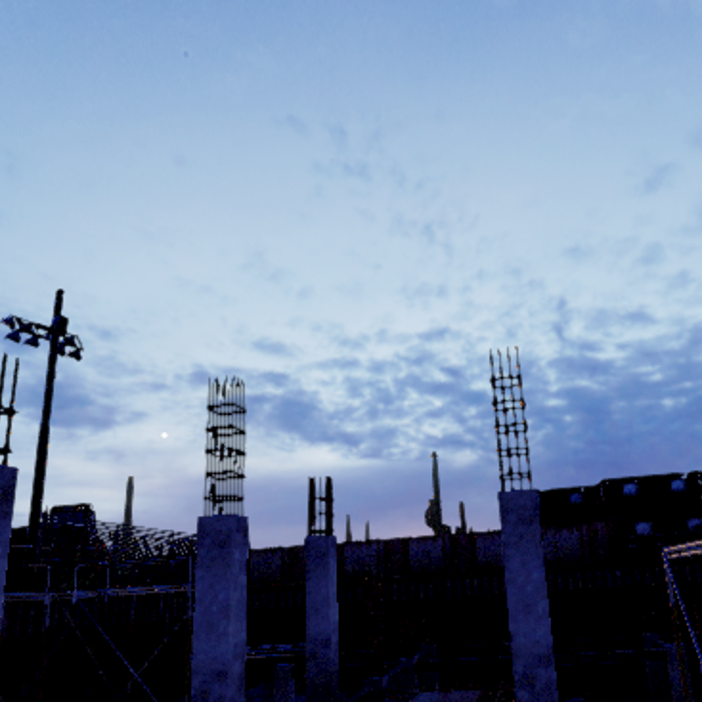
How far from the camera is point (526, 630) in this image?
8.29 meters

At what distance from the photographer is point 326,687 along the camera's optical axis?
44.1ft

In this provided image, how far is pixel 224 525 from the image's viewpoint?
33.6ft

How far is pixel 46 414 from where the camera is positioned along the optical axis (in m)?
24.3

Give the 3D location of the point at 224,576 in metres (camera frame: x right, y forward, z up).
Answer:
(-1.96, 9.93, -3.74)

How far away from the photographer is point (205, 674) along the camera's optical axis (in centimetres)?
945

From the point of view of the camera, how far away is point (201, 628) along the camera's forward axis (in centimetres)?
973

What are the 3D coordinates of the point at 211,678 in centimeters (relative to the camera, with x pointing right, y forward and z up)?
(-211, 940, -517)

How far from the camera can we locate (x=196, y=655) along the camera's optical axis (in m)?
9.60

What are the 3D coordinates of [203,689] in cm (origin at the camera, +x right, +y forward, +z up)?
(-222, 937, -533)

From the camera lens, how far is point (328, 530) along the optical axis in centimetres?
1487

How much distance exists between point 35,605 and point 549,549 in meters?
25.0

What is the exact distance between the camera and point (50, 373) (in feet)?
81.6
